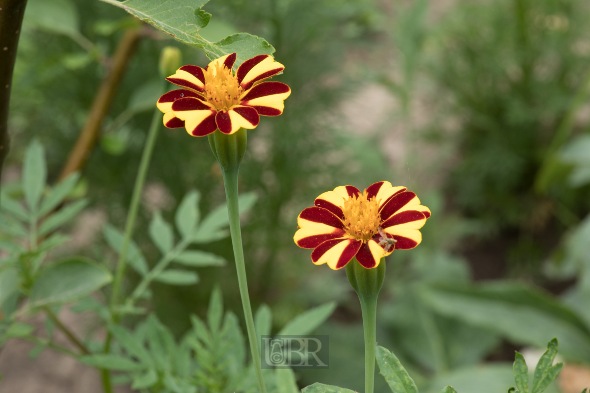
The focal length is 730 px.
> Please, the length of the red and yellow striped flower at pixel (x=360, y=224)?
1.6 inches.
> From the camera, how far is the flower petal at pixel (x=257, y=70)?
8.4 inches.
